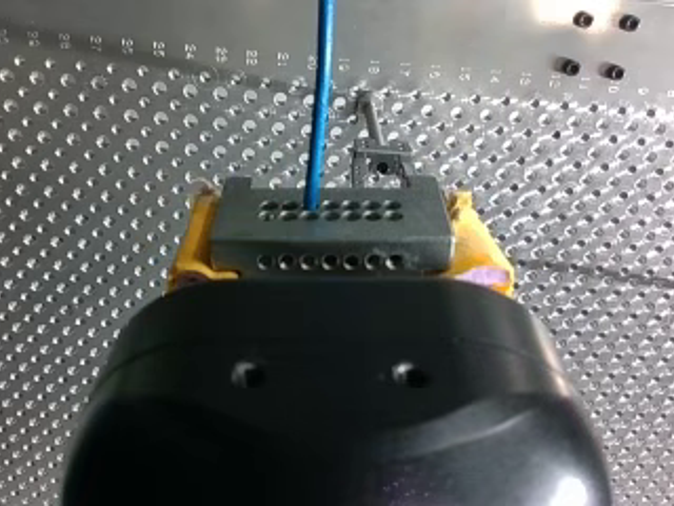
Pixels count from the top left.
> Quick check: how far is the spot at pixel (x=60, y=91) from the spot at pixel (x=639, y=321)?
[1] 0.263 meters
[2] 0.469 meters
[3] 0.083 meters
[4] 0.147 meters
2
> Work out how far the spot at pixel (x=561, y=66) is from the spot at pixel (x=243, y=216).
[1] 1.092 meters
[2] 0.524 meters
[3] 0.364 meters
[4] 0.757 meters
3
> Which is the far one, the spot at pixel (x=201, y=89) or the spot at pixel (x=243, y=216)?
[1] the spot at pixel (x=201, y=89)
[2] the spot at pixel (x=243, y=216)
1
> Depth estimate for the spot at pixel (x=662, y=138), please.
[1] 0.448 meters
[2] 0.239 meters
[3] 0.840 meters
1
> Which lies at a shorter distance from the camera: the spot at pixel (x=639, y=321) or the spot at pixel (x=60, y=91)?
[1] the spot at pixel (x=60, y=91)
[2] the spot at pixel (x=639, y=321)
1
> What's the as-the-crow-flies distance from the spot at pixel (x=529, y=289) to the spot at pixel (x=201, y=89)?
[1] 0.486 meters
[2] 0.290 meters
2
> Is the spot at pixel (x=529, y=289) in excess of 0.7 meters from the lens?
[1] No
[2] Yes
1
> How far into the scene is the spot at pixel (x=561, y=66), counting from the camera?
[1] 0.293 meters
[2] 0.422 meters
2
